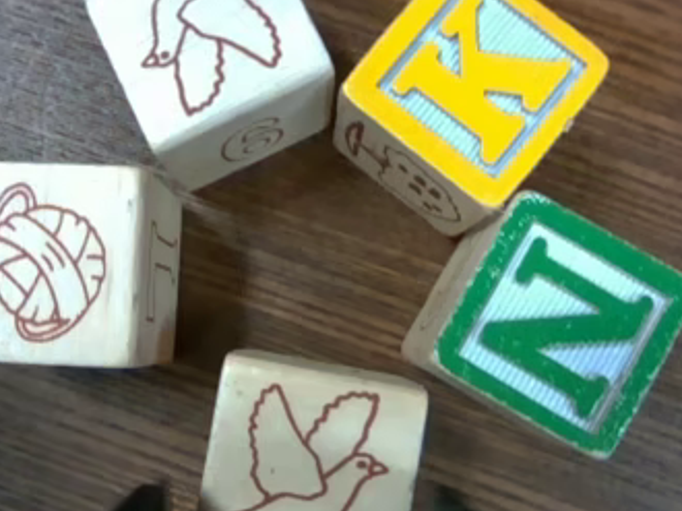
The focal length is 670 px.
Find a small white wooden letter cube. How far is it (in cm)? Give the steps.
Pixel: (313, 458)
Opposite edges: (209, 452), (413, 489)
Size in the image = √((413 − 209)² + (489 − 452)²) = 207 px
Actual size ≈ 2.9 cm
Distance from the camera = focal length × actual size ÷ size in the image = 670 × 2.9 ÷ 207 = 9.4 cm
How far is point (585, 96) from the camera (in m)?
0.098
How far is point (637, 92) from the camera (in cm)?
12.9
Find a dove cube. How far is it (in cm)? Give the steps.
Pixel: (199, 13)
Opposite edges: (127, 95), (304, 9)
Size in the image = √((304 − 127)² + (95 − 9)²) = 197 px
Actual size ≈ 2.9 cm
Distance from the camera = focal length × actual size ÷ size in the image = 670 × 2.9 ÷ 197 = 9.9 cm
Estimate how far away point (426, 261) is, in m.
0.127
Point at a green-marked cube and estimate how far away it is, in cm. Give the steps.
Pixel: (552, 317)
Opposite edges: (503, 409), (601, 229)
Size in the image = √((601 − 503)² + (409 − 229)²) = 205 px
Actual size ≈ 3.0 cm
Distance from the camera = focal length × actual size ÷ size in the image = 670 × 3.0 ÷ 205 = 9.8 cm
